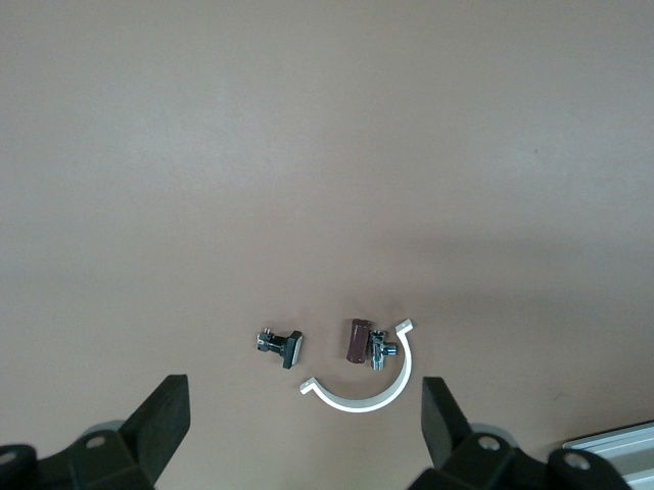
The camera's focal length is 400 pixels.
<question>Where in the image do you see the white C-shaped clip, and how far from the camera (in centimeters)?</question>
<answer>(372, 403), 61.1 centimeters</answer>
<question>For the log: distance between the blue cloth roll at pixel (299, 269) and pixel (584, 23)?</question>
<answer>No blue cloth roll in this image.</answer>
